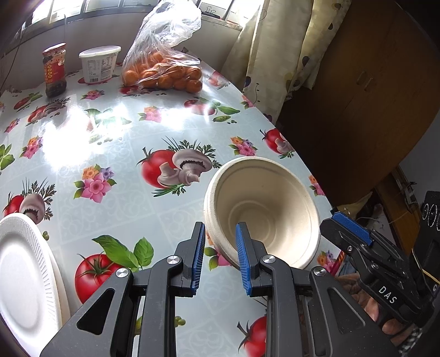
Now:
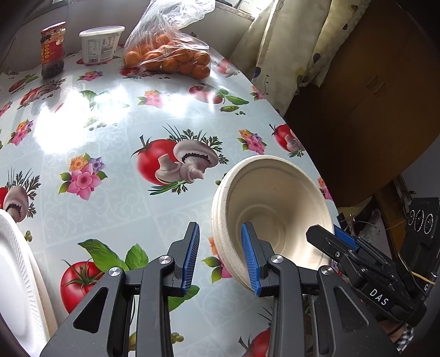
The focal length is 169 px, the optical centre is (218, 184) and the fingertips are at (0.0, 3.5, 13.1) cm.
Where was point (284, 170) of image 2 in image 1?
[269, 169]
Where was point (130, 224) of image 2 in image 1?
[137, 221]
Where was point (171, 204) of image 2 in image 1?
[172, 203]
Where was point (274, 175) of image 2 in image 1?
[261, 174]
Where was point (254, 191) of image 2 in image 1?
[241, 188]
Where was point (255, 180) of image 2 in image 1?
[243, 178]
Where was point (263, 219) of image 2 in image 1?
[253, 213]
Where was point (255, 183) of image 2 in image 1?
[242, 181]
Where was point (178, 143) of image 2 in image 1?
[176, 152]
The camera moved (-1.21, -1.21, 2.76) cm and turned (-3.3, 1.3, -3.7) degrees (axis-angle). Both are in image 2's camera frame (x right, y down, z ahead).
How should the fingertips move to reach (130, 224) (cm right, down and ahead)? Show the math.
Same point in image 1: (137, 221)
Lens distortion: large, but it has little effect on this depth
Without the rotation = (137, 221) rotated by (3.3, -1.3, 3.7) degrees = (131, 206)
Shift in y = 206 - 224 = -18 px
Pixels from centre = 206 - 184 = 22 px
Depth = (focal length × move down - pixels from centre × move ahead) / shift = (169 × (-1.21) - 22 × 2.76) / (-18) = (-204.49 - 60.72) / (-18) = -265.21 / (-18) = 14.7 cm
Right of the camera ≈ -8.7 cm
Down from the camera ≈ 4.0 cm
From the fingertips = (right, down, depth) - fingertips = (-8.7, 4.0, 14.7) - (0.0, 3.5, 13.1) = (-8.7, 0.5, 1.6) cm
Would closing now pinch that exact spot? no
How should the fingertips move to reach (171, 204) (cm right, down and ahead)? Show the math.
Same point in image 1: (172, 203)
Lens distortion: small
Without the rotation = (172, 203) rotated by (3.3, -1.3, 3.7) degrees = (167, 190)
Shift in y = 190 - 204 = -14 px
Pixels from centre = 190 - 184 = 6 px
Depth = (focal length × move down - pixels from centre × move ahead) / shift = (169 × (-1.21) - 6 × 2.76) / (-14) = (-204.49 - 16.56) / (-14) = -221.05 / (-14) = 15.8 cm
Right of the camera = (x - centre x) × depth / focal length = (171 - 218) × 15.8 / 169 = -4.4 cm
Down from the camera = (y - centre y) × depth / focal length = (204 - 184) × 15.8 / 169 = 1.9 cm
From the fingertips = (right, down, depth) - fingertips = (-4.4, 1.9, 15.8) - (0.0, 3.5, 13.1) = (-4.4, -1.6, 2.7) cm
Would closing now pinch that exact spot? no
